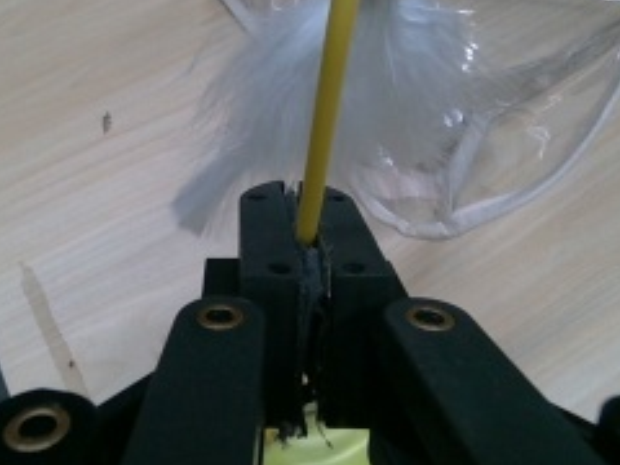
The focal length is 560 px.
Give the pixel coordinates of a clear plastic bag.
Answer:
(587, 9)

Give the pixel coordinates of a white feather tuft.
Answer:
(368, 86)

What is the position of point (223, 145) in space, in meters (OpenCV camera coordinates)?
(-0.055, -0.054, 0.343)

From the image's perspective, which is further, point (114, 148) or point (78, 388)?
point (114, 148)

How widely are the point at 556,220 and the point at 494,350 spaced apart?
11.58 inches

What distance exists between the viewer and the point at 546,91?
37.2 centimetres

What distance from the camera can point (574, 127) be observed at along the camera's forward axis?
0.364m

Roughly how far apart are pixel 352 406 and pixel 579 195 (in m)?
0.304

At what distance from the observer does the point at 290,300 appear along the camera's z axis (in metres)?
0.084

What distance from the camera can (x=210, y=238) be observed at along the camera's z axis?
1.049 feet

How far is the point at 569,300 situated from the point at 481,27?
19.1 centimetres

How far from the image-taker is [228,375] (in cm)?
6.3

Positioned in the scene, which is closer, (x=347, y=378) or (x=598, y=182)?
(x=347, y=378)

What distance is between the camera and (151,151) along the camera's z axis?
33.8 centimetres

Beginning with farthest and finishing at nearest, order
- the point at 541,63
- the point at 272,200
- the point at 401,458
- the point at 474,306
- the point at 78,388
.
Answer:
the point at 541,63 → the point at 474,306 → the point at 78,388 → the point at 272,200 → the point at 401,458

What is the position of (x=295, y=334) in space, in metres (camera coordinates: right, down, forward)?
(-0.002, 0.015, 0.086)

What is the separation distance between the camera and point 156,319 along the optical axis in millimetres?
300

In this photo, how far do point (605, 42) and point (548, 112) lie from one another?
0.074m

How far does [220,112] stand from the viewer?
352mm
